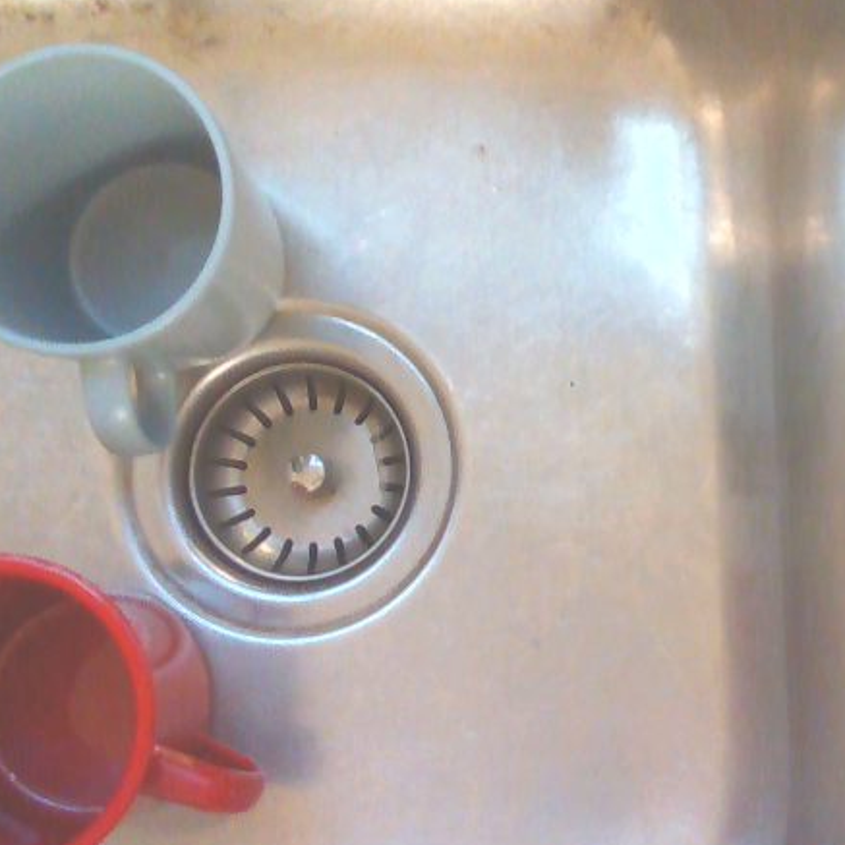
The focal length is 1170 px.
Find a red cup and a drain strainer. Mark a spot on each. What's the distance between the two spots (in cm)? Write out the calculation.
Red cup: pixel (78, 683), depth ≈ 38.5 cm
Drain strainer: pixel (302, 455), depth ≈ 40.7 cm
Gap in the image plane ≈ 10.0 cm
Depth gap = 40.7 − 38.5 = 2.2 cm
Straight-line distance = √(gap in the image plane² + depth gap²) = √(10.0² + 2.2²) = 10.2 cm
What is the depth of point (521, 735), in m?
0.400
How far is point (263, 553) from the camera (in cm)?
40.6
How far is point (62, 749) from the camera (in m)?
0.382
